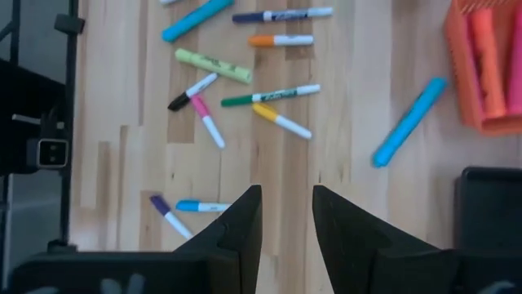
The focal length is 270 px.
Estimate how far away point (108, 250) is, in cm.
42.2
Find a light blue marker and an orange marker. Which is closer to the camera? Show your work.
Light blue marker: pixel (430, 95), depth ≈ 29.5 cm
Orange marker: pixel (278, 40), depth ≈ 34.8 cm
Comparison: 29.5 < 34.8
Closer to the camera: light blue marker
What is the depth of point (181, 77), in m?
0.395
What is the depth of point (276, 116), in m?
0.346
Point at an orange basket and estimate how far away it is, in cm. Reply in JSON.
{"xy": [506, 125], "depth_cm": 25.7}
